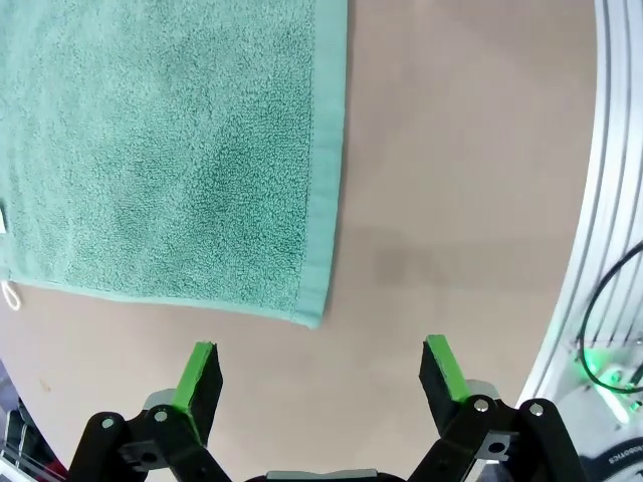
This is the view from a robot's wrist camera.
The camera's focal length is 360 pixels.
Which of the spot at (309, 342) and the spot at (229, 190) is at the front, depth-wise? The spot at (229, 190)
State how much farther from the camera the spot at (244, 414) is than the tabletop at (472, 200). 8.9 centimetres
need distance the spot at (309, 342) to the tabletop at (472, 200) 13.6 centimetres
